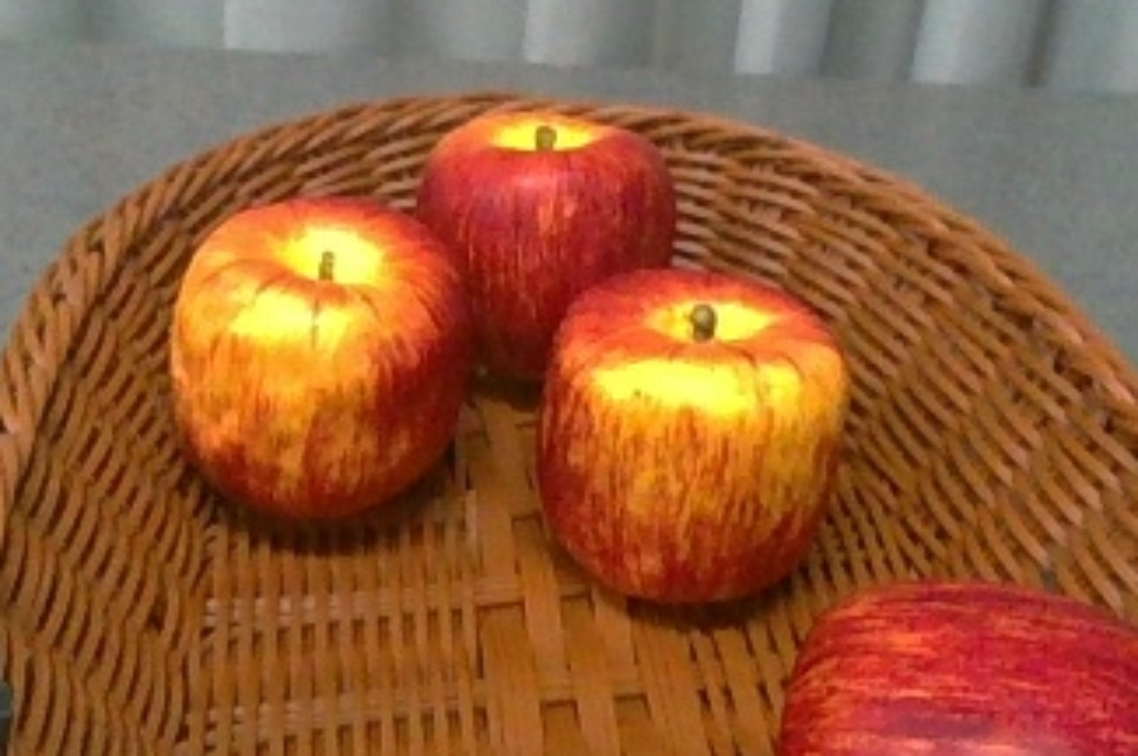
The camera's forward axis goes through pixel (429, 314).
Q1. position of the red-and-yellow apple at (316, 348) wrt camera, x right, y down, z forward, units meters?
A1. (-0.024, 0.007, 0.292)

